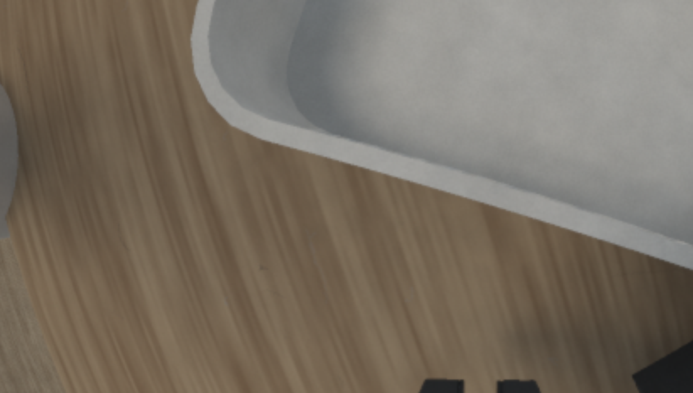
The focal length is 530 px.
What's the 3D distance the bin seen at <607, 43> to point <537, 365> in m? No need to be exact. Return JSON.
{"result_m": 0.12}
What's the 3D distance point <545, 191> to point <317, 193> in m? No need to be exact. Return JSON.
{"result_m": 0.08}
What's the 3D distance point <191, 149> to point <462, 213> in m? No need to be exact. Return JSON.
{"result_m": 0.11}
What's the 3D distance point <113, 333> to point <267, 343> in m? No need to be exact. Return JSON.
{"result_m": 0.08}
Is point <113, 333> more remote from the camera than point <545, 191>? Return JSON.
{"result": true}
